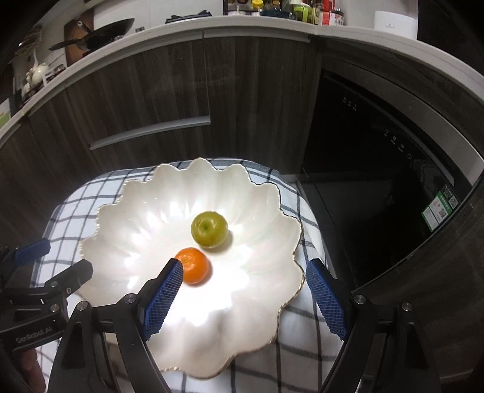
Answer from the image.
To fit around the green fruit, the fingers should spread 47 mm.
From the green fruit near (x=209, y=225) to the white scalloped bowl near (x=222, y=318) it is 113 mm.
The depth of the white scalloped bowl is 188 mm.
